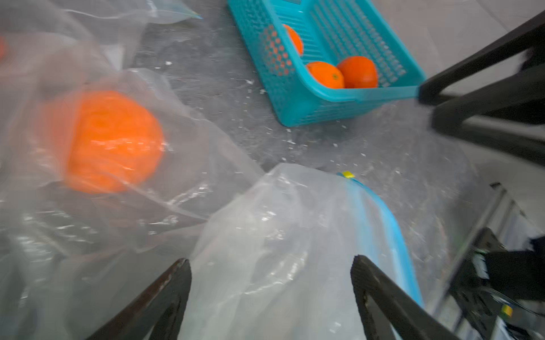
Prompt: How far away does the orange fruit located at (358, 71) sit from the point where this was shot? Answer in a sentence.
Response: The orange fruit located at (358, 71) is at a depth of 11.9 inches.

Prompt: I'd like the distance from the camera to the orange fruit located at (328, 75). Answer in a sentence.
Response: The scene depth at the orange fruit located at (328, 75) is 10.1 inches.

